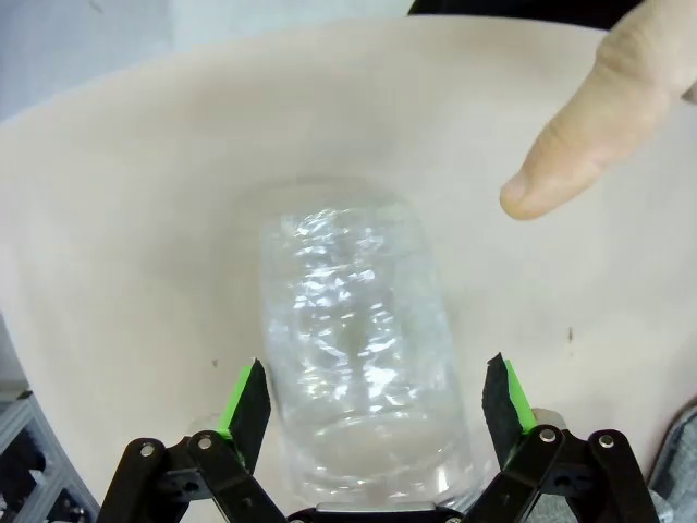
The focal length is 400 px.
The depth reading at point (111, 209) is 15.7 centimeters.
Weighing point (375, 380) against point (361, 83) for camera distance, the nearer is point (361, 83).
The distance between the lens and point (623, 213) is 18.4 centimeters.
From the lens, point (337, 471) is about 19.1 centimeters away.
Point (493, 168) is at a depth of 17.0 centimeters.
